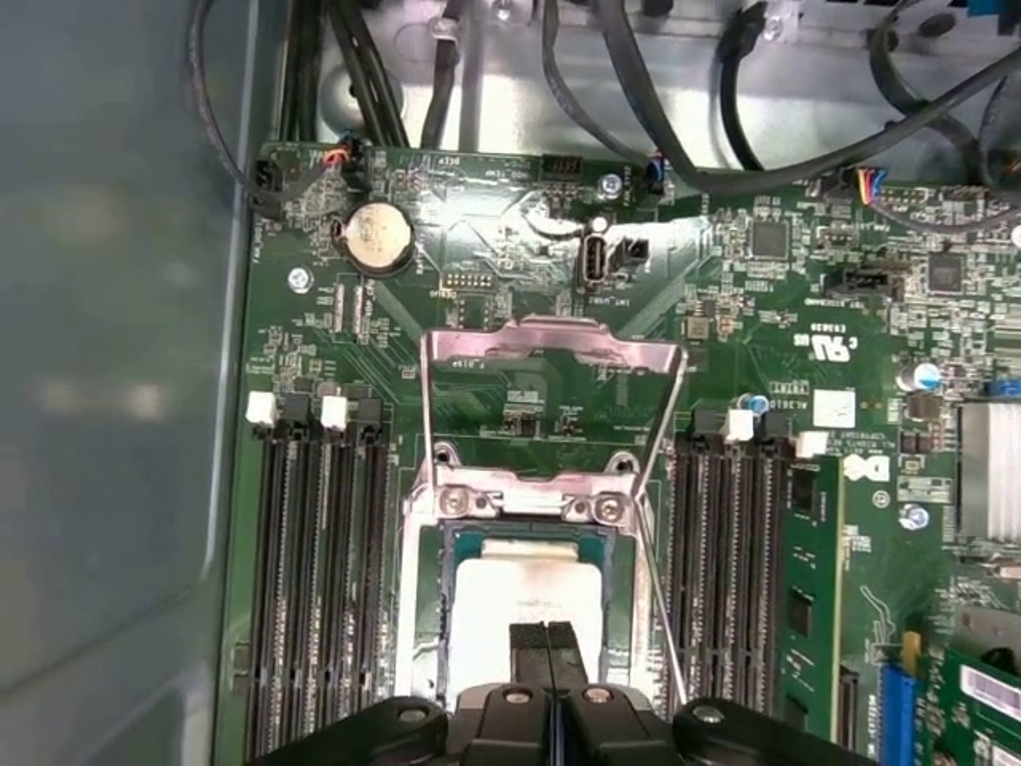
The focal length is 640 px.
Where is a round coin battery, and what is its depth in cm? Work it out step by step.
Pixel: (380, 238)
Endpoints: (359, 206), (397, 269)
Size in the image = √((397 - 359)² + (269 - 206)²) = 74 px
Real size ≈ 2.2 cm
Distance from the camera = focal length · real size / size in the image = 640 · 2.2 / 74 = 19.0 cm
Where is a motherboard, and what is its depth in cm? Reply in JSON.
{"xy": [750, 288], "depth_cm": 19.9}
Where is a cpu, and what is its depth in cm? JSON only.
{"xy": [498, 604], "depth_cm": 18.3}
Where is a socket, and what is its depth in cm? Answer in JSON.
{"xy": [428, 508], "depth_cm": 19.0}
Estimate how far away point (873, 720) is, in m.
0.19
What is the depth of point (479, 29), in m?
0.21
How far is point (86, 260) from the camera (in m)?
0.12
